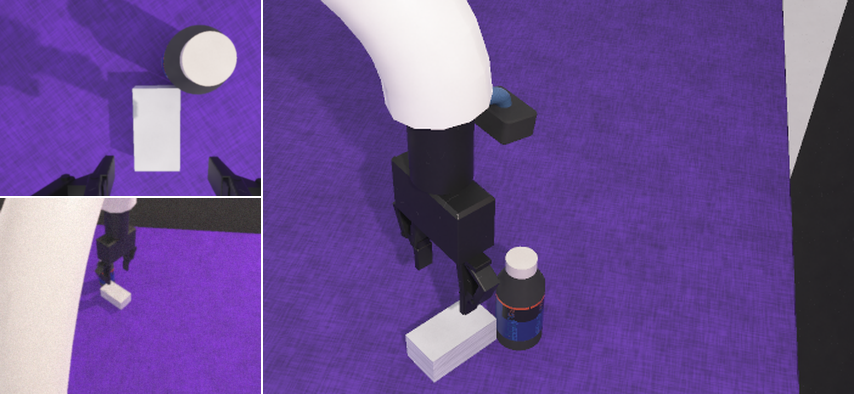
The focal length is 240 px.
Question: Please estimate how far the block @ 156,128 lies from the bottle @ 198,59. (Unit: centimetres)
Answer: 10.0 centimeters

Question: The bottle @ 198,59 — depth? (Unit: centimetres)
Answer: 13.0 centimeters

Question: How far is pixel 98,12 located from pixel 205,110? (Unit: centimetres)
Answer: 14.7 centimeters

Question: Estimate the distance from the camera to the block @ 156,128. (Unit: centimetres)
Answer: 21.6 centimeters

Question: At what distance from the camera does pixel 245,72 appear? (Unit: centimetres)
Answer: 23.1 centimeters

Question: Along the viewing direction, how far away is pixel 205,110? (Unit: centimetres)
Answer: 24.1 centimeters

